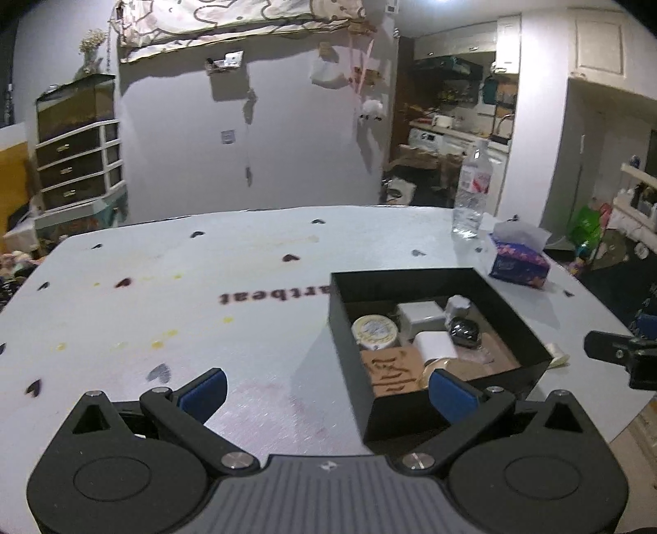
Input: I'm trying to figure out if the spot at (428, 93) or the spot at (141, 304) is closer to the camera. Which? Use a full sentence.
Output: The spot at (428, 93) and the spot at (141, 304) differ in depth, and the closer of them is the spot at (141, 304).
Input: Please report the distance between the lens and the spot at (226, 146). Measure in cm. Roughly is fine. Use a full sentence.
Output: The estimated depth of the spot at (226, 146) from the camera is 106 cm.
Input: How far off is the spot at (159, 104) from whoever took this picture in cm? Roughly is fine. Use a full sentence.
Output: The depth of the spot at (159, 104) is 88 cm.
